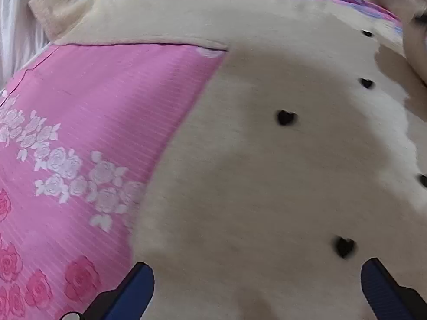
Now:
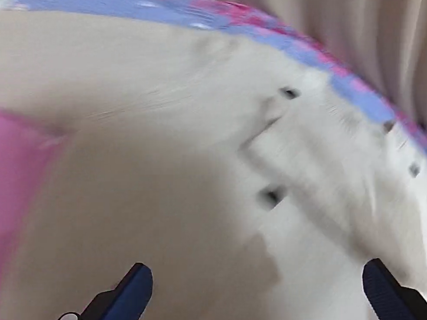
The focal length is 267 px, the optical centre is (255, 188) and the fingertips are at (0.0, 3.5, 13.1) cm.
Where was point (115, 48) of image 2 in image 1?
[242, 9]
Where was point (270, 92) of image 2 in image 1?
[356, 33]
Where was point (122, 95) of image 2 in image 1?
[255, 31]
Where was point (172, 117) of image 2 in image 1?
[296, 43]
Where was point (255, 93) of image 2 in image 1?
[345, 33]
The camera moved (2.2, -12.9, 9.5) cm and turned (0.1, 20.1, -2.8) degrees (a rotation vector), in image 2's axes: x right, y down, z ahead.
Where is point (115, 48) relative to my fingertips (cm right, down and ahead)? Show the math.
In image 1: (242, 9)
Lens distortion: too large to triangulate
Depth by eye ≈ 21.7 cm
Right of the camera ≈ -14.2 cm
Down from the camera ≈ -14.3 cm
From the fingertips = (right, down, depth) - fingertips = (-14.2, -14.3, 21.7) - (0.0, 3.5, 13.1) = (-14.2, -17.8, 8.6) cm
Is that point where the fingertips would close? no
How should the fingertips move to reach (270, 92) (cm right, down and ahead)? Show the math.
In image 1: (356, 33)
Lens distortion: too large to triangulate
Depth by eye ≈ 28.0 cm
Right of the camera ≈ 1.6 cm
Down from the camera ≈ -10.5 cm
From the fingertips = (right, down, depth) - fingertips = (1.6, -10.5, 28.0) - (0.0, 3.5, 13.1) = (1.6, -14.0, 14.9) cm
Is that point where the fingertips would close? no
